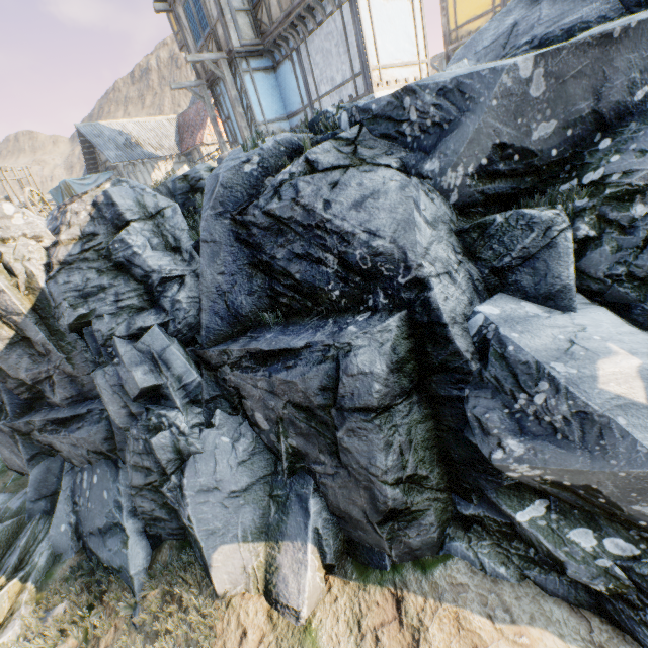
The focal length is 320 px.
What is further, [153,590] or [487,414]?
[153,590]

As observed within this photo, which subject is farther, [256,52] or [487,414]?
[256,52]

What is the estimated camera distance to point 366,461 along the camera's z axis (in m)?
5.37

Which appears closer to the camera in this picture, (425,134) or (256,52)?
(425,134)

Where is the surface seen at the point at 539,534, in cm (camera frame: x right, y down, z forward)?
(368, 359, 554)

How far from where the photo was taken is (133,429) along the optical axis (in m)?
6.95

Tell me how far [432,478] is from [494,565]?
1901 millimetres

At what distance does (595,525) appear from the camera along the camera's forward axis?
5285 millimetres

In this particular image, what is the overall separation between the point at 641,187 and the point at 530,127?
197 centimetres

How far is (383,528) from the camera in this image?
5.88 meters

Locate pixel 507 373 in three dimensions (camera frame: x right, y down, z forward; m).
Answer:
(2.75, 0.73, 4.85)

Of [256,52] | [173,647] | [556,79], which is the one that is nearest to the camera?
[556,79]

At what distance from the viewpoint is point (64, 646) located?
633cm

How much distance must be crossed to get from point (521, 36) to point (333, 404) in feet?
27.4

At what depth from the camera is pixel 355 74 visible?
33.5ft

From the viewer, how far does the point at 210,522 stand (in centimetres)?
651

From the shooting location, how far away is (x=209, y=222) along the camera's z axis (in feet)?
22.7

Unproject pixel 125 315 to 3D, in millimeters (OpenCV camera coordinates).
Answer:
(-4246, -184, 6914)

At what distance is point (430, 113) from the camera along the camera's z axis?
5.44 m

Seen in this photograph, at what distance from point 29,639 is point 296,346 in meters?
8.08

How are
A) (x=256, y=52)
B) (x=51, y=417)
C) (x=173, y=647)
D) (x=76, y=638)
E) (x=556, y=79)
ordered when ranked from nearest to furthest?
(x=556, y=79) → (x=173, y=647) → (x=76, y=638) → (x=51, y=417) → (x=256, y=52)

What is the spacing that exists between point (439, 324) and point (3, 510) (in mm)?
12828

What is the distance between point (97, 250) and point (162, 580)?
7.18 meters
